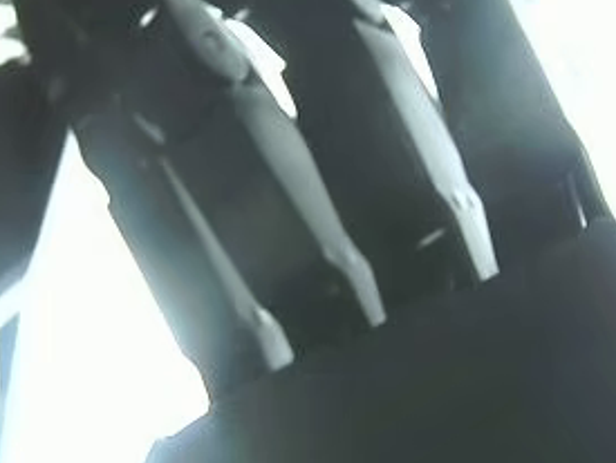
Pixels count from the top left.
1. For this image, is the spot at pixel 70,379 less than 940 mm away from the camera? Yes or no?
yes
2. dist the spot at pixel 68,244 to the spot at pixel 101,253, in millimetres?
Around 31 mm.
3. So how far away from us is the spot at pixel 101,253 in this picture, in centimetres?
Maybe 60.0 cm.
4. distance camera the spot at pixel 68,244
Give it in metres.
0.606 m.
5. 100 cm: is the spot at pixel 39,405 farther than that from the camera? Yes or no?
no
